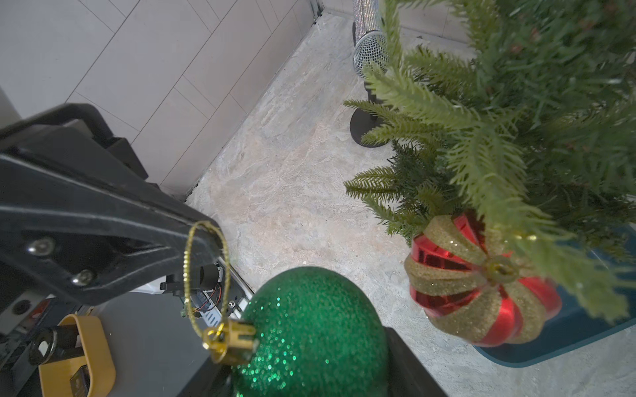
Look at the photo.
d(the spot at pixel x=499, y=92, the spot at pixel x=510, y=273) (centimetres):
9
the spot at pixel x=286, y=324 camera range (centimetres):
7
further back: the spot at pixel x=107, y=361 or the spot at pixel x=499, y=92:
spot at pixel x=107, y=361
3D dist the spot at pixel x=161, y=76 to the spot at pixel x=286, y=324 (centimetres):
67
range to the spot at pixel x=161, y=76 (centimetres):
53
